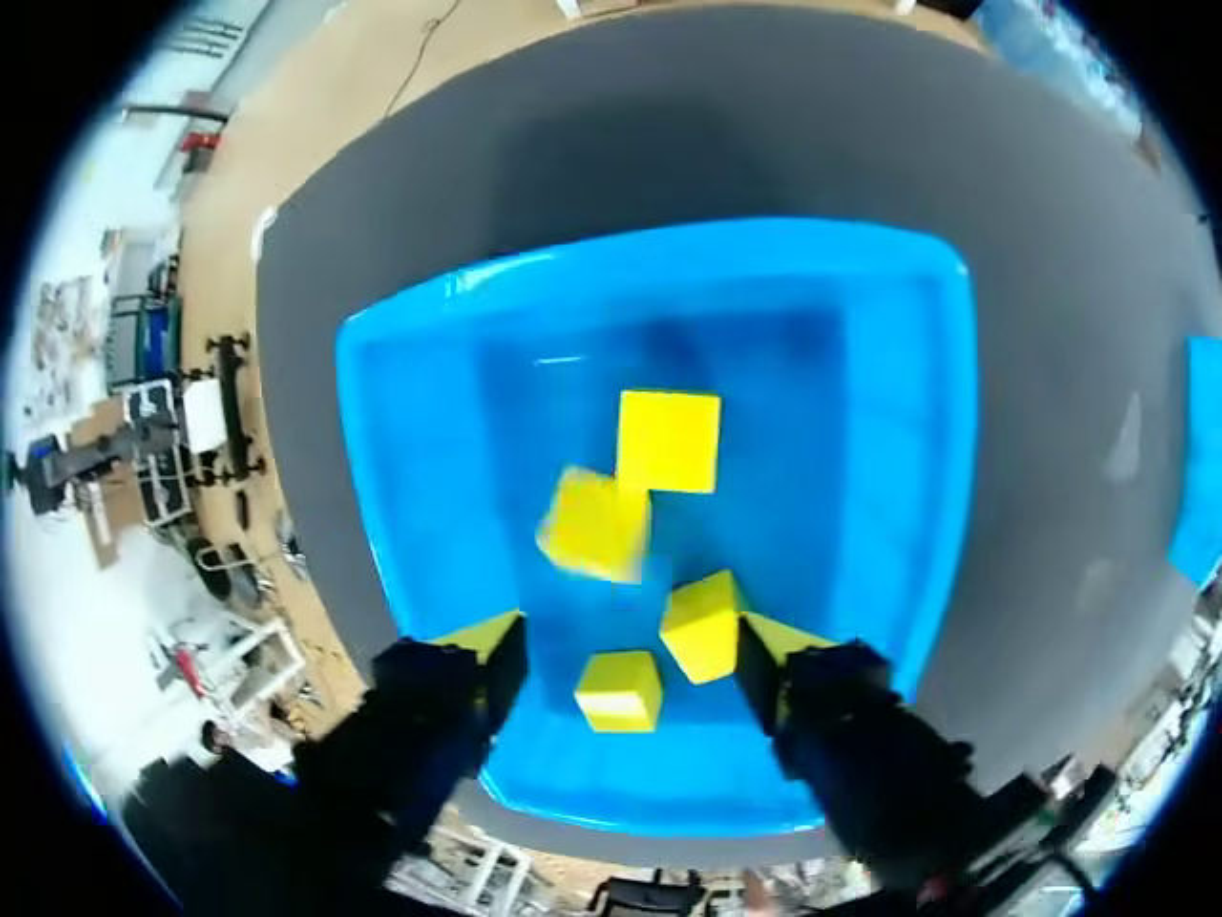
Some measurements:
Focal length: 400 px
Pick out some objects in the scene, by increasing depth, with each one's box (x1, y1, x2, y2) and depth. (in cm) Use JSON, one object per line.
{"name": "yellow cube", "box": [747, 611, 834, 665], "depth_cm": 8.9}
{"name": "yellow cube", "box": [430, 609, 521, 665], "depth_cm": 9.0}
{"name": "yellow cube", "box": [617, 390, 720, 493], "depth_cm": 12.2}
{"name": "yellow cube", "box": [537, 468, 649, 583], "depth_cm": 12.8}
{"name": "blue plastic bin", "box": [336, 218, 978, 837], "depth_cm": 13.0}
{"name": "yellow cube", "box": [661, 571, 745, 684], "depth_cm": 13.8}
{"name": "yellow cube", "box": [575, 651, 663, 734], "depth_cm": 15.4}

